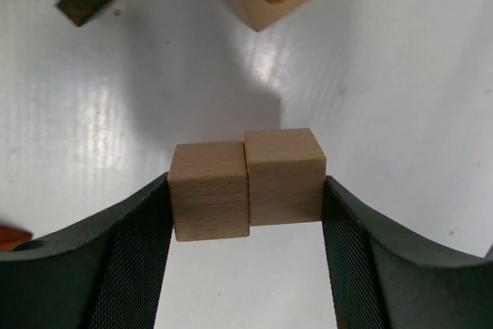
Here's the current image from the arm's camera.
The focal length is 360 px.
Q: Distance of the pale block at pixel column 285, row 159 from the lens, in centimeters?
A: ~13.2 centimeters
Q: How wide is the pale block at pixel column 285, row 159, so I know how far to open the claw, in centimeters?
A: ~2.9 centimeters
